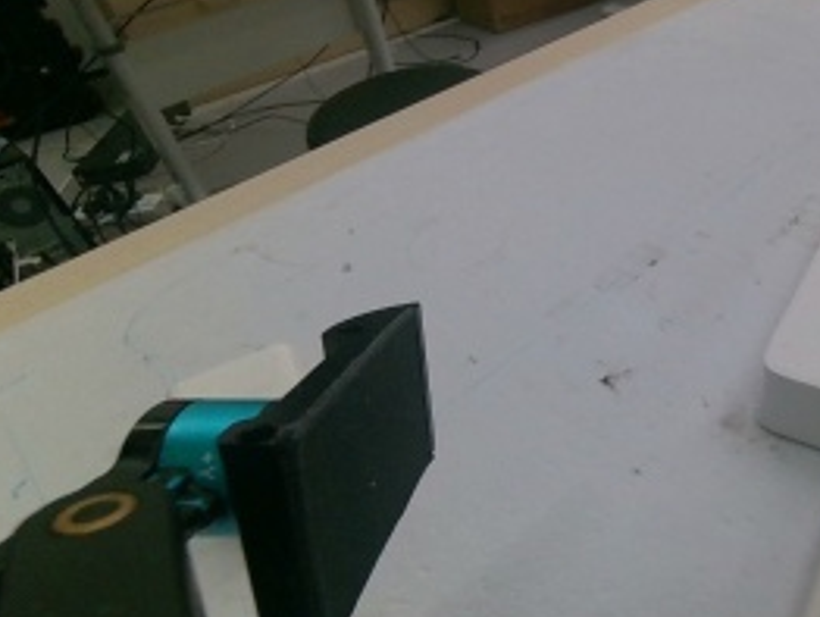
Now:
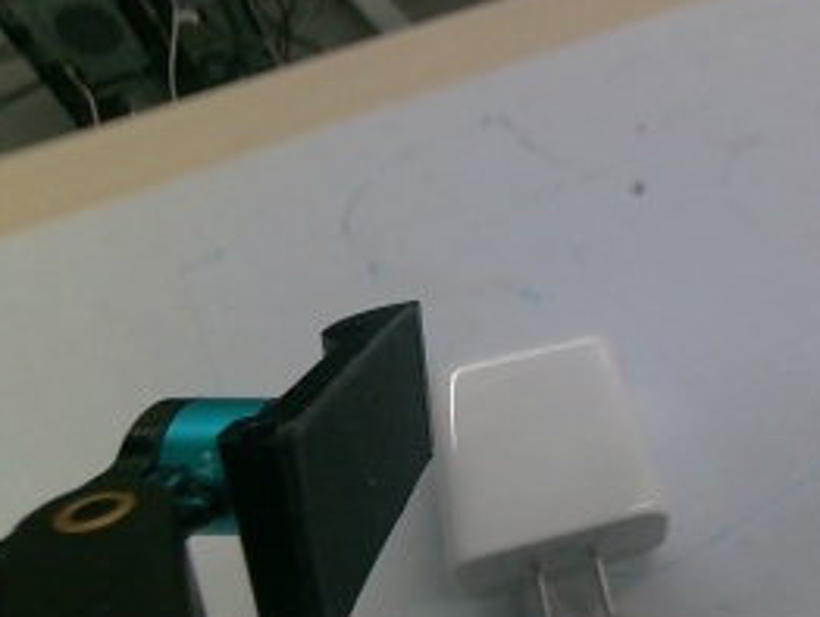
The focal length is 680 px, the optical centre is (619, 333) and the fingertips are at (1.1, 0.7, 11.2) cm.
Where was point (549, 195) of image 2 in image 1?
[282, 286]
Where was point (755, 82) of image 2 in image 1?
[436, 186]
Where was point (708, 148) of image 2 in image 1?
[399, 233]
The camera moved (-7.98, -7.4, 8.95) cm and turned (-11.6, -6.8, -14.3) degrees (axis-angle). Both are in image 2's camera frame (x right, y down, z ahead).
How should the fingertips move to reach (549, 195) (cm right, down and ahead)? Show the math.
In image 1: (282, 286)
Lens distortion: small
Without the rotation = (282, 286) rotated by (11.6, 6.8, 14.3) degrees = (403, 78)
Disparity in x = 403 - 549 = -146 px
Pixels from centre = 403 - 619 = -216 px
Depth = (focal length * move right - pixels from centre * move ahead) / disparity = (680 * (-7.98) - (-216) * 8.95) / (-146) = (-5426.4 - (-1933.2)) / (-146) = -3493.2 / (-146) = 23.9 cm
Right of the camera = (x - centre x) * depth / focal length = (549 - 619) * 23.9 / 680 = -2.5 cm
Down from the camera = (y - centre y) * depth / focal length = (195 - 333) * 23.9 / 680 = -4.9 cm
Offset = (right, down, depth) - fingertips = (-2.5, -4.9, 23.9) - (1.1, 0.7, 11.2) = (-3.6, -5.6, 12.7) cm
Between the fingers? no
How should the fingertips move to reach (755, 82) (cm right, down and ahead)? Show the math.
In image 1: (436, 186)
Lens distortion: small
Without the rotation = (436, 186) rotated by (11.6, 6.8, 14.3) degrees = (571, 6)
Disparity in x = 571 - 755 = -184 px
Pixels from centre = 571 - 619 = -48 px
Depth = (focal length * move right - pixels from centre * move ahead) / disparity = (680 * (-7.98) - (-48) * 8.95) / (-184) = (-5426.4 - (-429.6)) / (-184) = -4996.8 / (-184) = 27.2 cm
Right of the camera = (x - centre x) * depth / focal length = (755 - 619) * 27.2 / 680 = 5.4 cm
Down from the camera = (y - centre y) * depth / focal length = (82 - 333) * 27.2 / 680 = -10.0 cm
Offset = (right, down, depth) - fingertips = (5.4, -10.0, 27.2) - (1.1, 0.7, 11.2) = (4.3, -10.7, 16.0) cm
Between the fingers? no
